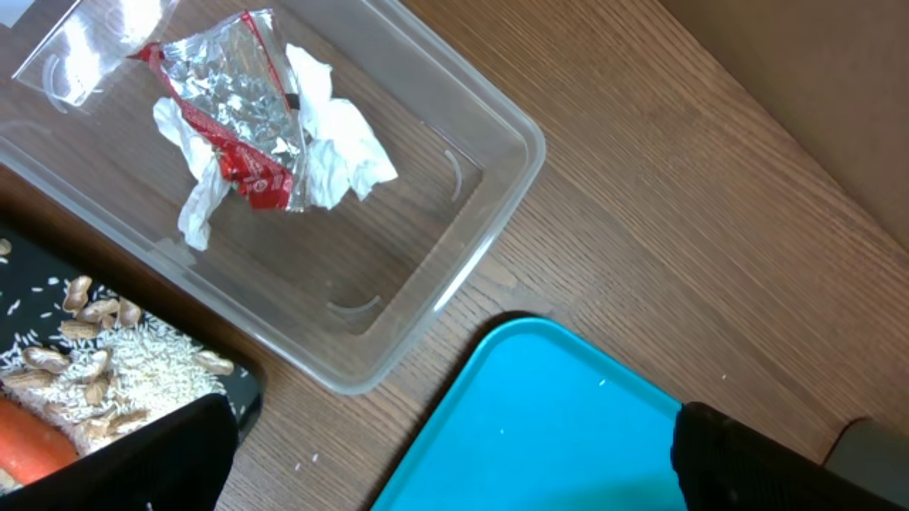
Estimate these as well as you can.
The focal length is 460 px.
Question: In this image, how far are the gripper's fingertips from the crinkled red-and-silver wrapper at pixel (222, 70)?
[a] 18.0cm [b] 26.5cm [c] 12.2cm [d] 39.1cm
Answer: b

Question: Which direction and how far sideways to align the fingertips with the teal tray at pixel (544, 437)?
[a] right 7.0cm [b] left 7.0cm
Answer: a

Question: In image terms, is the carrot at pixel (36, 447) left of the end effector?
[a] No [b] Yes
Answer: b

Question: Find the depth of the carrot at pixel (36, 447).
[a] 50.9cm [b] 91.2cm [c] 28.4cm [d] 163.4cm
Answer: c

Question: What advance is still needed to bring the fingertips level with the teal tray at pixel (544, 437)?
[a] 10.1cm [b] 5.2cm [c] 37.5cm [d] 19.4cm
Answer: d

